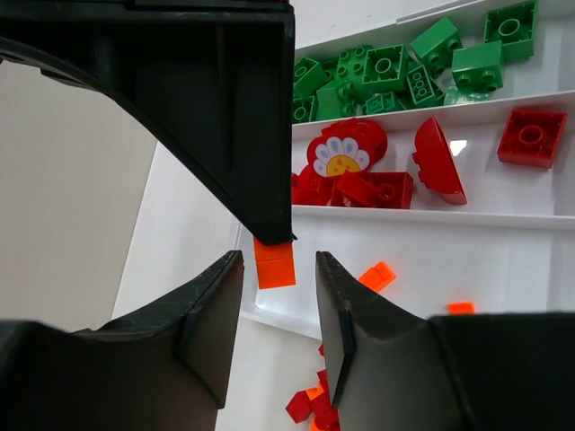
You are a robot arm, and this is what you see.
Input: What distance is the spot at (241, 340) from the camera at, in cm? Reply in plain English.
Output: The distance from the camera to the spot at (241, 340) is 36.6 cm.
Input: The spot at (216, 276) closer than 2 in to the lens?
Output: No.
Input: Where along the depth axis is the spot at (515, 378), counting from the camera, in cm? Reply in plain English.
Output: The camera sees the spot at (515, 378) at a depth of 3.1 cm.
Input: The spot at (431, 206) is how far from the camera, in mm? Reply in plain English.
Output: Looking through the camera, the spot at (431, 206) is about 277 mm away.
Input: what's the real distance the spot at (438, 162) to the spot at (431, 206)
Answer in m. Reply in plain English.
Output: The straight-line distance between the spot at (438, 162) and the spot at (431, 206) is 0.041 m.
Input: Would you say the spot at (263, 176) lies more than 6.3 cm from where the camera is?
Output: Yes.
